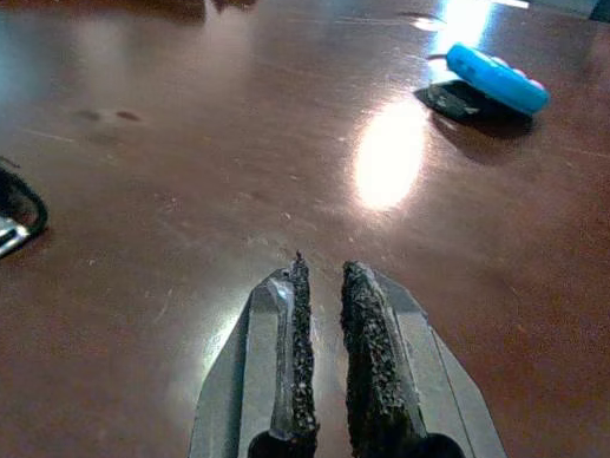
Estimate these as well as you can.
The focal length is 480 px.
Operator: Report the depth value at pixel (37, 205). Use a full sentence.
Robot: The camera sees pixel (37, 205) at a depth of 19.6 centimeters.
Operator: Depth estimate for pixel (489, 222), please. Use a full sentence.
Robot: Pixel (489, 222) is at a depth of 24.2 centimeters.
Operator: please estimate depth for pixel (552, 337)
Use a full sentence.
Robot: Pixel (552, 337) has a depth from the camera of 19.2 centimeters.
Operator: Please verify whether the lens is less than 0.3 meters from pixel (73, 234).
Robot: Yes.
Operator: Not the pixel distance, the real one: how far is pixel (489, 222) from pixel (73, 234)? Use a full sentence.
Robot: In the real scene, pixel (489, 222) and pixel (73, 234) are separated by 19.3 centimeters, point to point.
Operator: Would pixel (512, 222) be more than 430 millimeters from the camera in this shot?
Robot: No.
